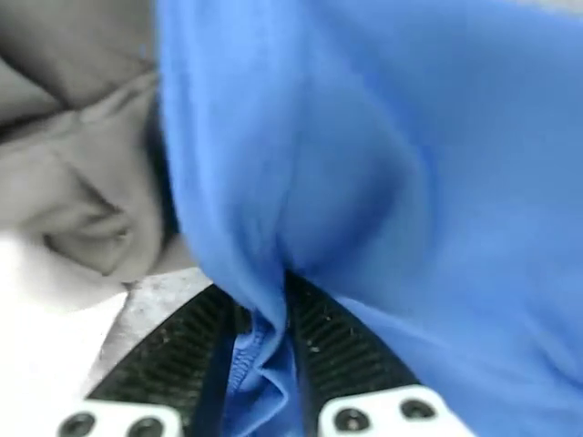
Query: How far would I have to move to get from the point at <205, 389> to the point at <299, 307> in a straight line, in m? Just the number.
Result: 0.033
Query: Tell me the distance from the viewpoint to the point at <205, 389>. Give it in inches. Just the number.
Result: 3.3
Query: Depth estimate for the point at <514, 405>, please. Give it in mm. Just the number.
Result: 141
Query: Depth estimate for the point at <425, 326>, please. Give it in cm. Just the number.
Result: 12.9
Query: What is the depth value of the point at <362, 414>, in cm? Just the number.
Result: 7.2
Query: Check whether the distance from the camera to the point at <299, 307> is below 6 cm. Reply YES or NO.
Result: NO
